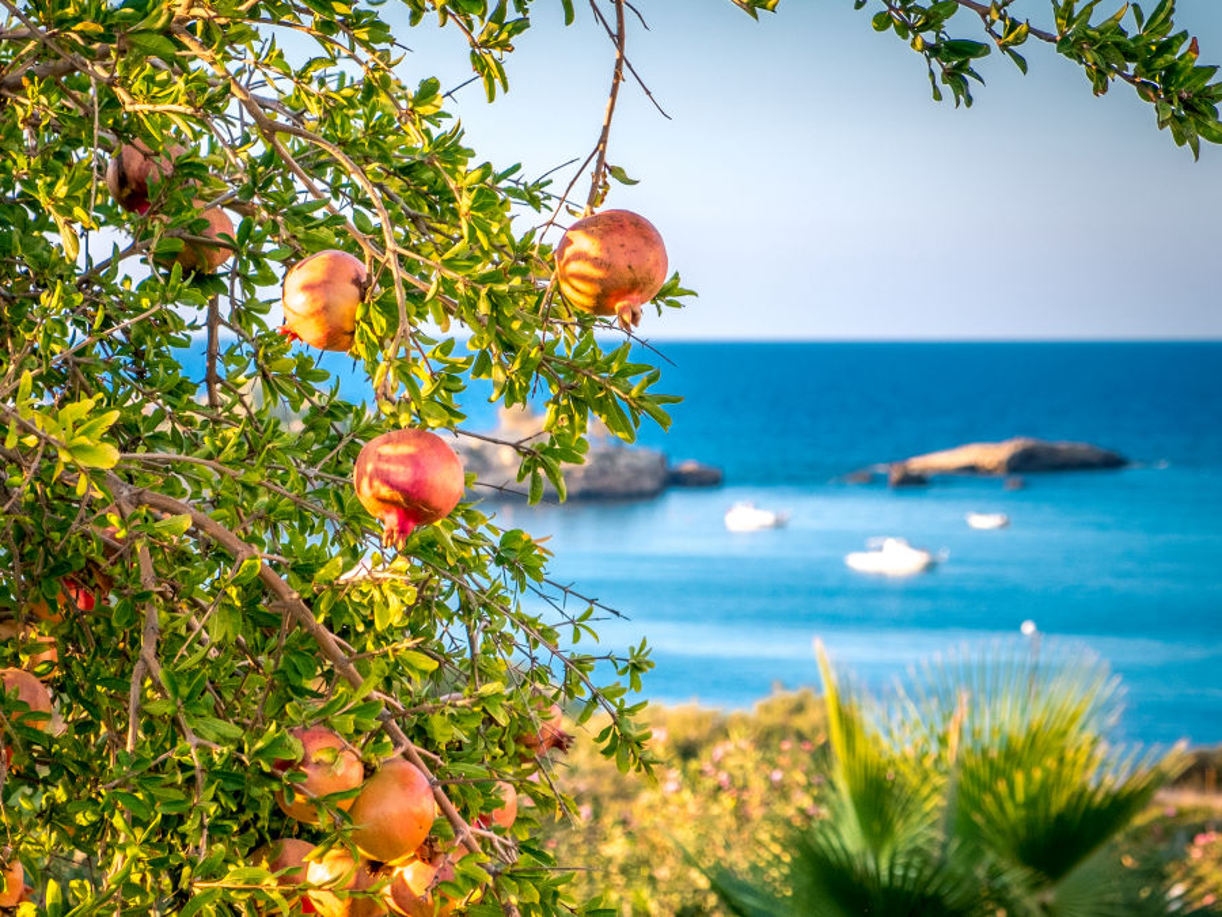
the ripe pomegranate fruit @ x=408, y=480 / the yellow-orange pomegranate @ x=611, y=265 distance	0.23 meters
grip width for the ripe pomegranate fruit @ x=408, y=480	0.08 meters
the yellow-orange pomegranate @ x=611, y=265_width	0.09 meters
sensor-to-yellow-orange pomegranate @ x=611, y=265 distance	1.50 meters
